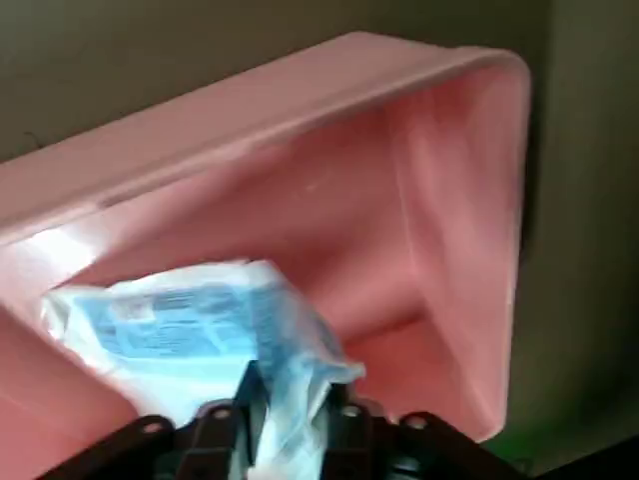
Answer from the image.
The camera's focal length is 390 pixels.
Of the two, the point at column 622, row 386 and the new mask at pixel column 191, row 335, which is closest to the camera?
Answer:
The new mask at pixel column 191, row 335 is closer to the camera.
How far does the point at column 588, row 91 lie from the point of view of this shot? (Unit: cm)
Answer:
The depth is 23.0 cm.
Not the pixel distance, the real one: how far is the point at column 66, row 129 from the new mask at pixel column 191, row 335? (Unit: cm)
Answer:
roughly 11.4 cm
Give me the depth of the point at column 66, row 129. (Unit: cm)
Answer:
Looks like 18.0 cm.
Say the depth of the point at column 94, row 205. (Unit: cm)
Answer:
The camera is 10.1 cm from the point at column 94, row 205.
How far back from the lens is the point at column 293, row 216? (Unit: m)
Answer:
Maybe 0.233 m.
